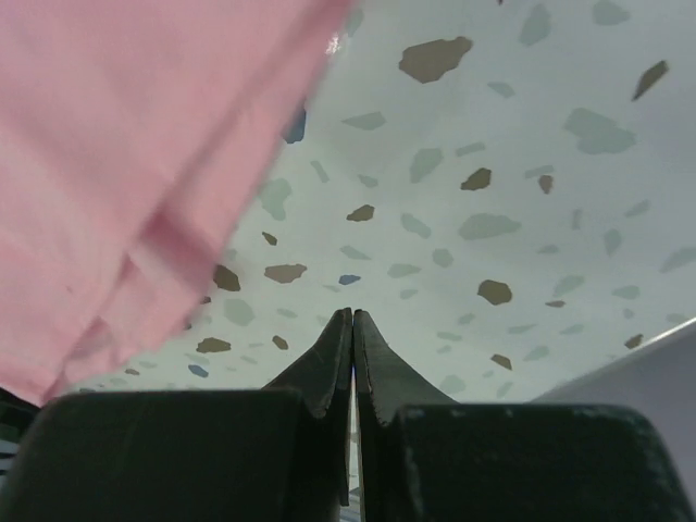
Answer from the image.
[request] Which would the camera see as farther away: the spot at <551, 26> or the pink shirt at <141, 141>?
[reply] The pink shirt at <141, 141>.
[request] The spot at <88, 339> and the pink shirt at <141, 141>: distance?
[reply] 6.4 in.
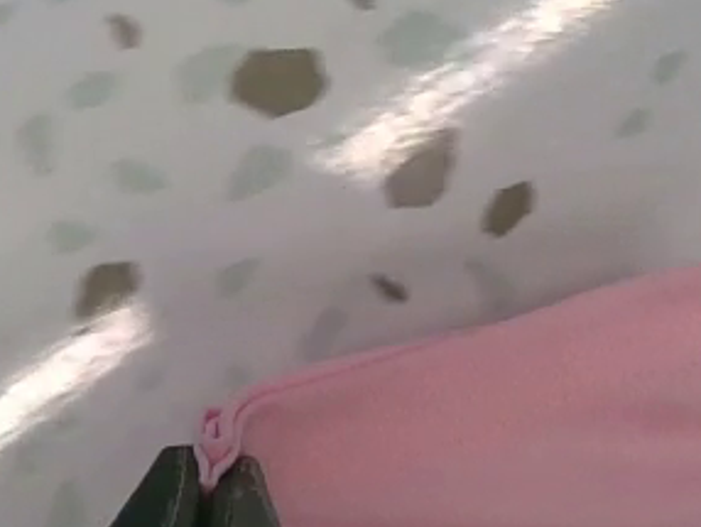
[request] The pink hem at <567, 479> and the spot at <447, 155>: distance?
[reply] 3.0 in.
